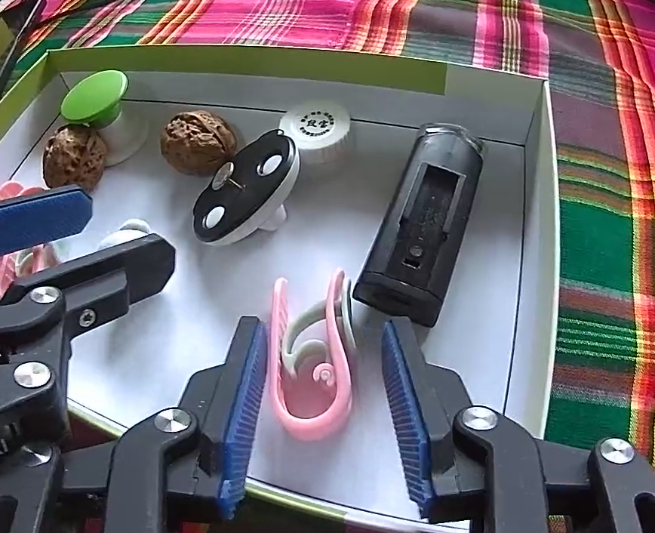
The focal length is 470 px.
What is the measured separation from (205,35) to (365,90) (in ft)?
0.409

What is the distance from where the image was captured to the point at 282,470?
0.407 ft

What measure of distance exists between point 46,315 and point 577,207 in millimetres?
172

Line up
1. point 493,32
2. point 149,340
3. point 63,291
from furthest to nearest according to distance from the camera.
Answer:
1. point 493,32
2. point 149,340
3. point 63,291

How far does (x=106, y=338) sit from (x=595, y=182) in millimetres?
192

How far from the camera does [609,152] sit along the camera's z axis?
0.166 metres

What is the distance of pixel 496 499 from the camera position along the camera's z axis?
6.1cm

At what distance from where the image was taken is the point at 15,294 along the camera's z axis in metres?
0.094

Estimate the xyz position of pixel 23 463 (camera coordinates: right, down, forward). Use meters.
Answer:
(-0.051, 0.035, 0.062)

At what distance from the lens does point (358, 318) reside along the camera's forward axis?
0.143m

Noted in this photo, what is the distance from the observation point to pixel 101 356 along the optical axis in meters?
0.145

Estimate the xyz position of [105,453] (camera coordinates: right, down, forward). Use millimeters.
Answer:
(-40, 35, 74)

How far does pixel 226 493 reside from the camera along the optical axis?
7.0 cm

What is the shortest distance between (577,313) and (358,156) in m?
0.099

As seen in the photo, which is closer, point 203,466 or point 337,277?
point 203,466

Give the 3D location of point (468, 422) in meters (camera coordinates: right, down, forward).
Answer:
(0.026, 0.029, 0.079)

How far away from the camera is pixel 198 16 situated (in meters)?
0.251

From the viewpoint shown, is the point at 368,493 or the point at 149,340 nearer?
the point at 368,493

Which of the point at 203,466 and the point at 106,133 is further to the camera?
the point at 106,133

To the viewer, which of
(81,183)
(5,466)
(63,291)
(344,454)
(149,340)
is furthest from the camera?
(81,183)

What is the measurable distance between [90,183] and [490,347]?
16.6 cm

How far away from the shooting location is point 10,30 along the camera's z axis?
0.880ft

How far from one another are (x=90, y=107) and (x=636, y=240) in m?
0.222
